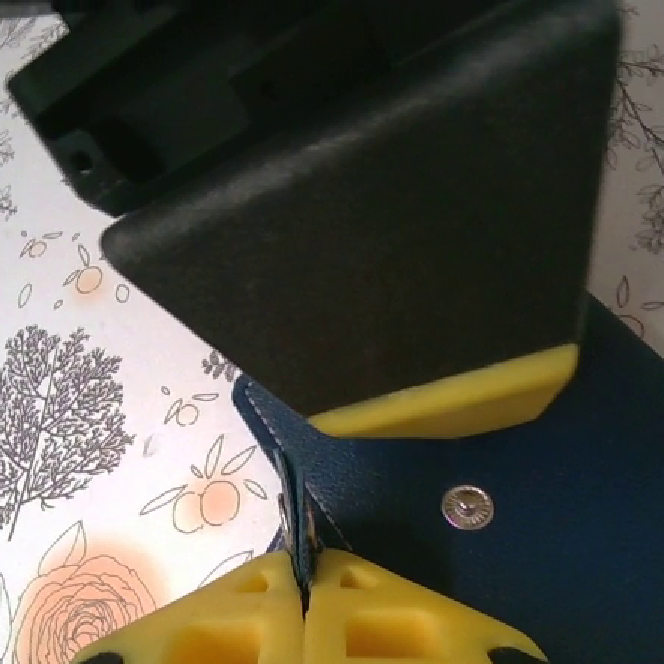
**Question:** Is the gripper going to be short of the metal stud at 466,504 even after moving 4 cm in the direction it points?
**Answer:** Nope

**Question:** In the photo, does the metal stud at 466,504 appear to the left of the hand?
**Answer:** Nope

